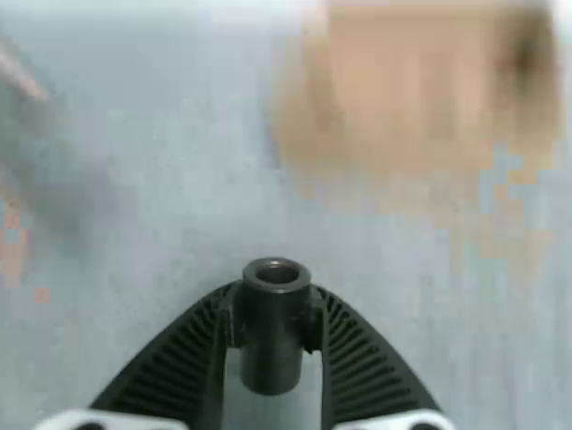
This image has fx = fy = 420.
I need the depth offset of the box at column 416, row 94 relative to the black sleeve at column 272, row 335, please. 0.197 meters
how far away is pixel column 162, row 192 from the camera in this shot 0.288 meters
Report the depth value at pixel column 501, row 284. 0.203 meters
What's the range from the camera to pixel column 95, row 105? 0.380 meters
